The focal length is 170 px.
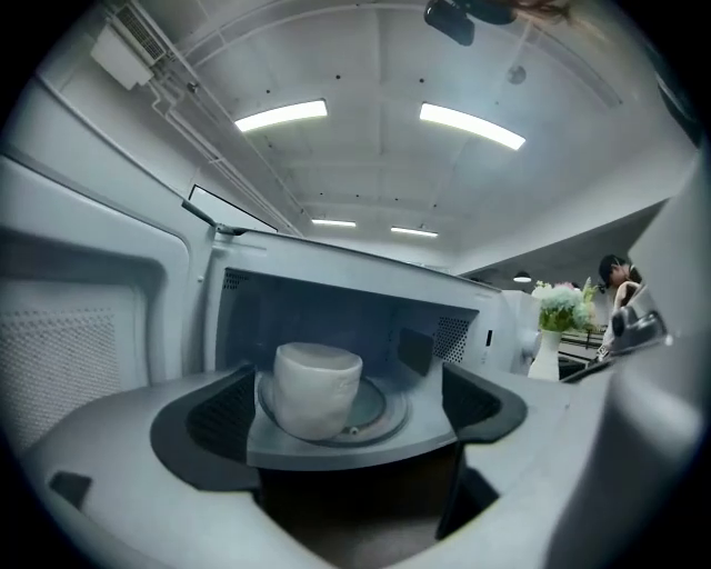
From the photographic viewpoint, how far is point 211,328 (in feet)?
0.355

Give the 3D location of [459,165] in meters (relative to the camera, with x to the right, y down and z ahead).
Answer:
(2.088, -2.402, 2.635)

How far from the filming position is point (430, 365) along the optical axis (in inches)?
9.91

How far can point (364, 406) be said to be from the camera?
9.11 inches

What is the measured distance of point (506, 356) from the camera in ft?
0.573

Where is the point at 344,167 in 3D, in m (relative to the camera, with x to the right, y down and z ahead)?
(-0.240, -2.700, 3.405)

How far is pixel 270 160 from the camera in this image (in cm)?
320.4

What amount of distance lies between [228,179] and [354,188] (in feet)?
9.937

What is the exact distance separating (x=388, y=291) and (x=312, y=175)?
472.7cm

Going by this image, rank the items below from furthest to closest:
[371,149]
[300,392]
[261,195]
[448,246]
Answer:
[448,246]
[261,195]
[371,149]
[300,392]

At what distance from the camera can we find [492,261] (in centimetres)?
327.8

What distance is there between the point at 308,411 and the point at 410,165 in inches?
161.09

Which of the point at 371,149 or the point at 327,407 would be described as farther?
the point at 371,149

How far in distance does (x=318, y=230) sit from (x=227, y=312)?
588.7 cm

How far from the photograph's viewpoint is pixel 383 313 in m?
0.408

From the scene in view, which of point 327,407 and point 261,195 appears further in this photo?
point 261,195

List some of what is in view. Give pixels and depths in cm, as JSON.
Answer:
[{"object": "cup", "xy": [318, 387], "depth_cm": 14.0}, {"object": "microwave", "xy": [367, 278], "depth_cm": 14.7}]

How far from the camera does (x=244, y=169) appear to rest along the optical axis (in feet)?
8.926
